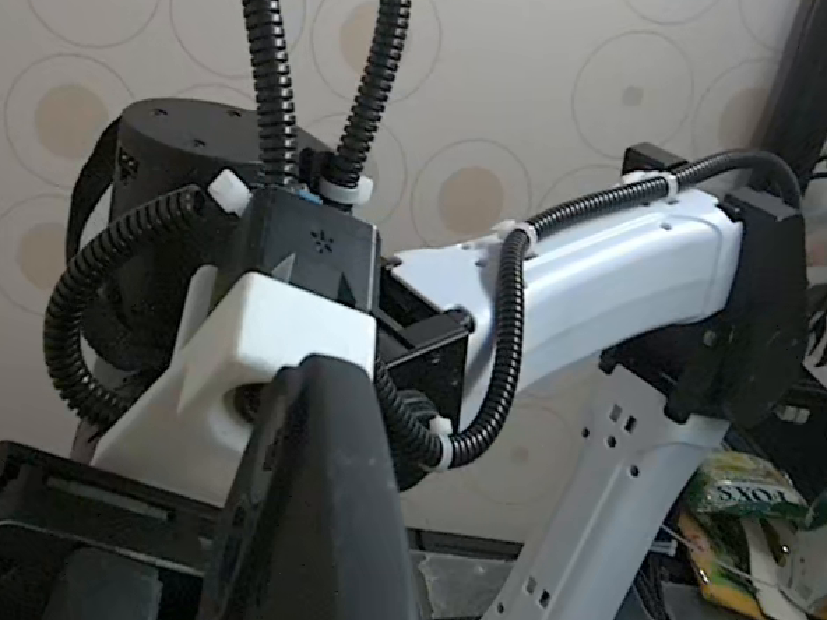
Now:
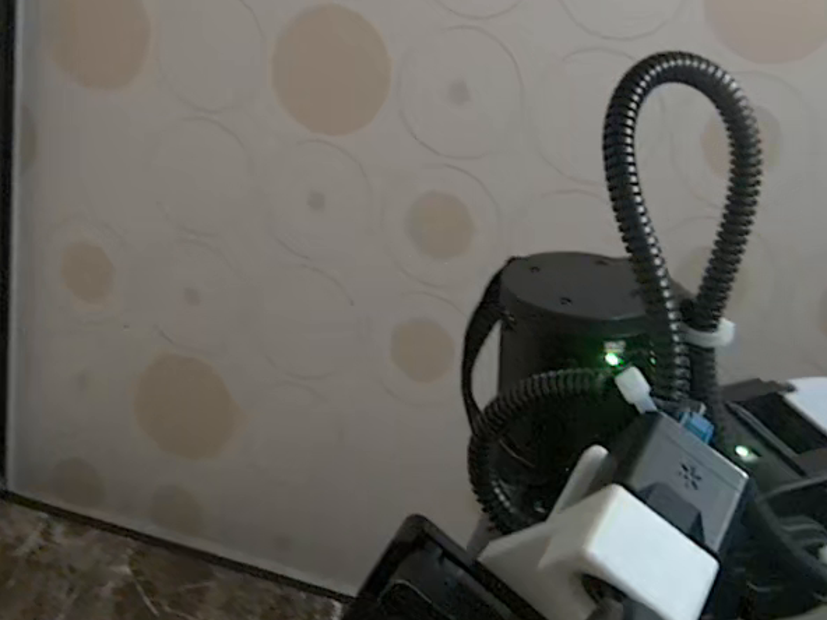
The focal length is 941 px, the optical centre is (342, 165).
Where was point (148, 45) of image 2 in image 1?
out of view
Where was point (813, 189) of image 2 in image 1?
[437, 85]
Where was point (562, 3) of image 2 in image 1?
out of view
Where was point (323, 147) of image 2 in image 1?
out of view
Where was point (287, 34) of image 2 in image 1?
out of view
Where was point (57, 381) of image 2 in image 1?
out of view
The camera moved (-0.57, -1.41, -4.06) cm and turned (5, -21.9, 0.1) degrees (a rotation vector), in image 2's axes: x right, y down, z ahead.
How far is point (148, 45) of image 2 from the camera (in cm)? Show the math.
Match in image 1: out of view, so can't triangulate
Estimated depth ≈ 84.6 cm
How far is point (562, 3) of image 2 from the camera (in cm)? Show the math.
Match in image 1: out of view, so can't triangulate
Estimated depth ≈ 74.7 cm
